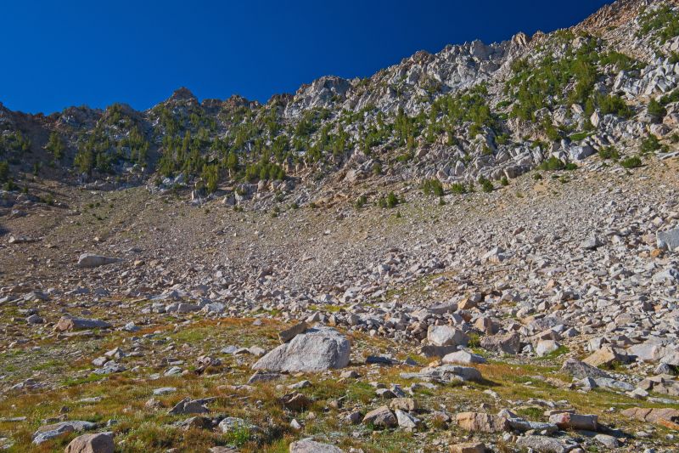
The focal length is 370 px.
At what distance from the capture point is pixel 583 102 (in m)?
43.0

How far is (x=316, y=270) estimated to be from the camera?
2914cm

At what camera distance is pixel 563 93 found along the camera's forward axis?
154ft

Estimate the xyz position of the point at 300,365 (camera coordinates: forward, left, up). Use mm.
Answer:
(11711, 1209, -4358)

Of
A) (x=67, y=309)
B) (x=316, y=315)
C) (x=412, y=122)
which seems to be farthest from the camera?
(x=412, y=122)

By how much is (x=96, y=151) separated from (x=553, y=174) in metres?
76.1

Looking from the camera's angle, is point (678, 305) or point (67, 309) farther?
point (67, 309)

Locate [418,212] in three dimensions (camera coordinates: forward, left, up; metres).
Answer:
(36.62, -7.77, 1.33)

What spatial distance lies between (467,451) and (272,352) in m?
7.87

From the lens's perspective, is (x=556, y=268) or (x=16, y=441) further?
(x=556, y=268)

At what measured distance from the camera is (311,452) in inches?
237

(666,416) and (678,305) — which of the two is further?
(678,305)

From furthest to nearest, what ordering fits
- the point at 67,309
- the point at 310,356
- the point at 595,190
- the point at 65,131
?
the point at 65,131 → the point at 595,190 → the point at 67,309 → the point at 310,356

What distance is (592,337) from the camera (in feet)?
42.4

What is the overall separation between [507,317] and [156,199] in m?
54.8

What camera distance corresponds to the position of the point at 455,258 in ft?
80.3

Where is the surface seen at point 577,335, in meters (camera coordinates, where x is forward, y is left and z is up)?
(13.50, -8.59, -3.92)

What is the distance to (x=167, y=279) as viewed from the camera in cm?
3194

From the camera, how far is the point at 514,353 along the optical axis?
13.5 meters

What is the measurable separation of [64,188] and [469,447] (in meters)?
71.2

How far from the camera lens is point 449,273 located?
2267cm

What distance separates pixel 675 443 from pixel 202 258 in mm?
36687

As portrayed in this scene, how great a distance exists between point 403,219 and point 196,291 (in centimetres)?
1944
